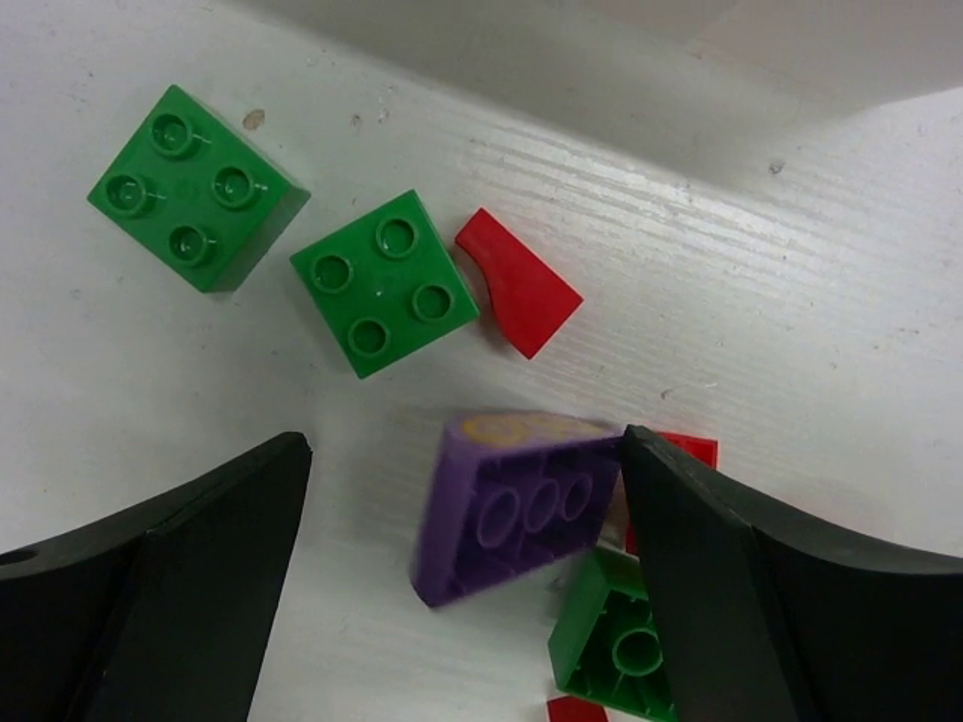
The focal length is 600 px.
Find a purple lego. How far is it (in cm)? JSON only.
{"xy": [519, 500], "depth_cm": 12.7}
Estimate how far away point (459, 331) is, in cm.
15.2
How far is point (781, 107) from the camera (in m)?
0.15
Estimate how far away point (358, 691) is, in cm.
16.9
